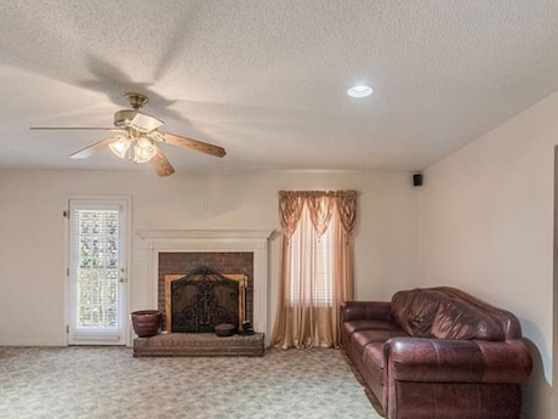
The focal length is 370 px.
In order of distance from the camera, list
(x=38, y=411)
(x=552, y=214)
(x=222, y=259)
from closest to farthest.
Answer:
1. (x=552, y=214)
2. (x=38, y=411)
3. (x=222, y=259)

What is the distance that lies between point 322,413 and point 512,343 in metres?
1.61

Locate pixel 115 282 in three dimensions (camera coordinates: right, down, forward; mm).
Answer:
(-2330, 1045, 5356)

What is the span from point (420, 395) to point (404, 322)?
1.44 metres

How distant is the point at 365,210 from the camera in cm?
541

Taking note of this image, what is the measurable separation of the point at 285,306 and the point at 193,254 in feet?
4.93

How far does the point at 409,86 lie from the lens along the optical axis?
2451 mm

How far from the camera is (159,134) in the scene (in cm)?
265

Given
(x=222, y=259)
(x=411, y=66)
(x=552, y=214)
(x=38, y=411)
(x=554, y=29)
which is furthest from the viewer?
(x=222, y=259)

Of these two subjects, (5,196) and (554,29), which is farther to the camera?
(5,196)

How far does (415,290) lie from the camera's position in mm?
4379

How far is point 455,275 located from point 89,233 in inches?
192

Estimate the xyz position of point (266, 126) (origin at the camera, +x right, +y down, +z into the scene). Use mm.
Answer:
(-111, -730, 3341)

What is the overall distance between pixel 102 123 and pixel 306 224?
300 cm

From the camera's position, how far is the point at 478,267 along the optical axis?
3.66m

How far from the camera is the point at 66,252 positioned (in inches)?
211

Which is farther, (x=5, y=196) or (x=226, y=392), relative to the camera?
(x=5, y=196)

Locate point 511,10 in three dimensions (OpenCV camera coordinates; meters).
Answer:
(1.01, -0.86, 1.64)

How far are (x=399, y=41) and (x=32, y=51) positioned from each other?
193 cm

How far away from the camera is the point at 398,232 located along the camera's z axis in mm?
5414

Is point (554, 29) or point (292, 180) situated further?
point (292, 180)

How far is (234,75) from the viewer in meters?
2.31

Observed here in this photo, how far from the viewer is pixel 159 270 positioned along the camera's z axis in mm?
5283
